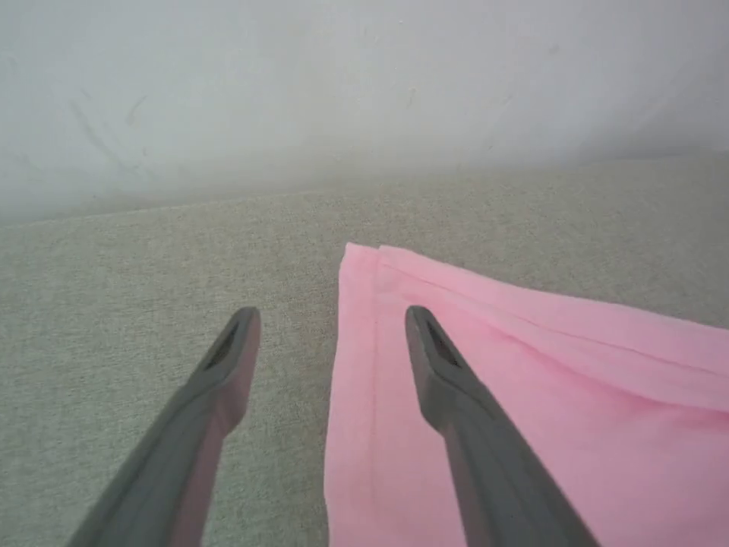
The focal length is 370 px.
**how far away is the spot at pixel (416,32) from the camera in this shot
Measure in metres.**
The spot at pixel (416,32) sits about 0.269 m away.

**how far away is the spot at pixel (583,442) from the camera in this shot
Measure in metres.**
The spot at pixel (583,442) sits about 0.179 m away.

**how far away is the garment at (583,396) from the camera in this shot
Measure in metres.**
The garment at (583,396) sits about 0.192 m away.

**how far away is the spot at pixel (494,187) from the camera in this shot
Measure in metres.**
The spot at pixel (494,187) sits about 0.313 m away.

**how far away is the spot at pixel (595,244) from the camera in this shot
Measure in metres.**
The spot at pixel (595,244) sits about 0.285 m away.

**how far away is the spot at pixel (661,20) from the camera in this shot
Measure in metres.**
The spot at pixel (661,20) sits about 0.307 m away.

